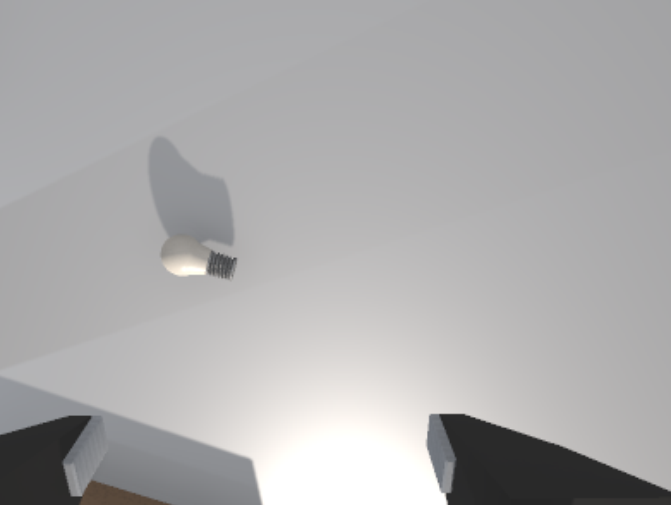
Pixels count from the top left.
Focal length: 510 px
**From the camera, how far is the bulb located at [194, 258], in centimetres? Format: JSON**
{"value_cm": 23.0}

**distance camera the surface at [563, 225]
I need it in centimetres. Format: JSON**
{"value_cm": 24.8}

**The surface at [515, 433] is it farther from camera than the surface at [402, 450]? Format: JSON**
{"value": false}

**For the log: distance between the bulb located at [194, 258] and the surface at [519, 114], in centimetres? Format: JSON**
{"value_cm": 15.6}

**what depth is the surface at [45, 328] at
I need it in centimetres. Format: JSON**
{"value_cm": 25.5}

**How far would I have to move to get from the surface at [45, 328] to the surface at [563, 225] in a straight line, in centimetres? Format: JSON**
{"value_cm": 26.2}

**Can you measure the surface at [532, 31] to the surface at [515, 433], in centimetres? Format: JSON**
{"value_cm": 17.9}

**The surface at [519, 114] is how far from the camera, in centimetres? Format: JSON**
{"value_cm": 23.3}

